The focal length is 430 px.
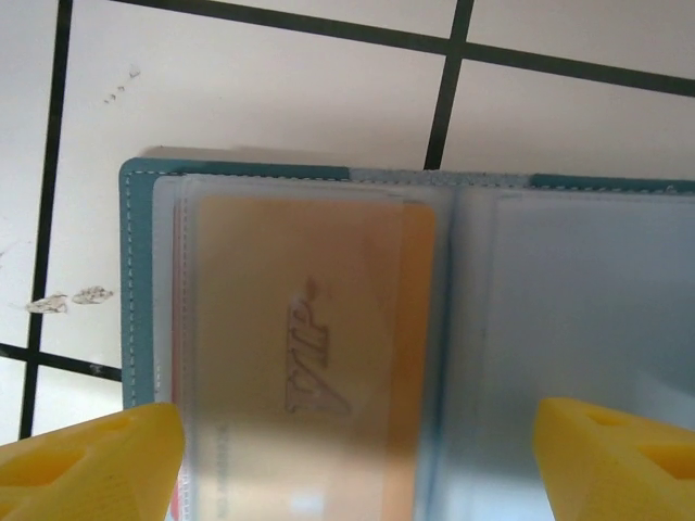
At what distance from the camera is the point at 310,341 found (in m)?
0.101

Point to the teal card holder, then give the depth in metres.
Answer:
(133, 326), 0.109 metres

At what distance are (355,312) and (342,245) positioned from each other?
0.016 metres

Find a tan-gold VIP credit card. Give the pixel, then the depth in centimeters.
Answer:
(310, 358), 10.2 centimeters

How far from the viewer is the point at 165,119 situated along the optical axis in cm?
11.0

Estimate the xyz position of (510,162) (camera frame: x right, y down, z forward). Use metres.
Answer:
(0.040, -0.025, 0.106)

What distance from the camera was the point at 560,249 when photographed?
0.094 metres

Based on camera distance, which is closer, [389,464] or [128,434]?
[128,434]

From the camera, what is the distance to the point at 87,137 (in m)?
0.112

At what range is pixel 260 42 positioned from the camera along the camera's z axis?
10.6 centimetres

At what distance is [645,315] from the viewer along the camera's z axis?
3.77 inches

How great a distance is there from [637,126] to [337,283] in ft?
0.269

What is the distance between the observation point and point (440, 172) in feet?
0.348

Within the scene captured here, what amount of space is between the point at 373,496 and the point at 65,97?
0.129 metres

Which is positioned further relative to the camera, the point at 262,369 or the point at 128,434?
the point at 262,369

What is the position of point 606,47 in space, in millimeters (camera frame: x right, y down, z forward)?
(62, -52, 101)

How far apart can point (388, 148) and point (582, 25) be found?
0.176 feet

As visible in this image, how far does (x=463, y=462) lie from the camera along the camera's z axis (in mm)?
102
